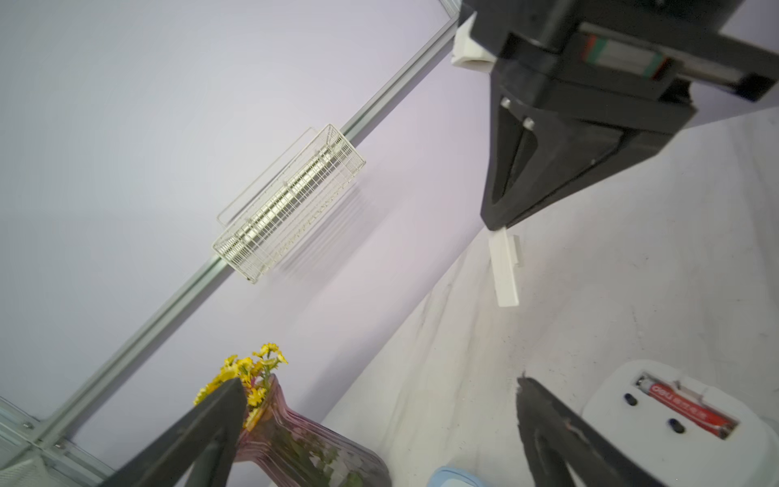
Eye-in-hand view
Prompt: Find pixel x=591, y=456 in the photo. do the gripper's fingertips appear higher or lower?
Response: In the photo, the gripper's fingertips appear higher than pixel x=591, y=456.

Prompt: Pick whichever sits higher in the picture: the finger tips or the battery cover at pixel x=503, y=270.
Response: In the picture, the battery cover at pixel x=503, y=270 appears higher than the finger tips.

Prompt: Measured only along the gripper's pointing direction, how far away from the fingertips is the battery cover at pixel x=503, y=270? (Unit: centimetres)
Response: Close to 7.1 cm.

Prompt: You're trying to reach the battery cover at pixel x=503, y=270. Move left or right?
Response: From what I can see, right.

